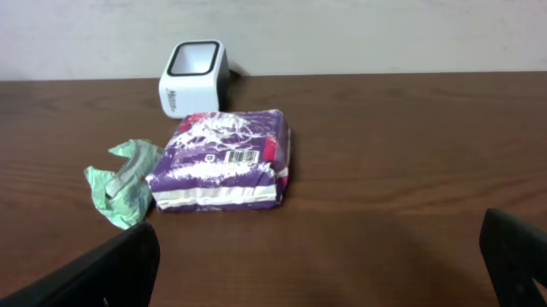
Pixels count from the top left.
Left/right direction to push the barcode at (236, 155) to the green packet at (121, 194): left.
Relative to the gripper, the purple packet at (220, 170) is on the left.
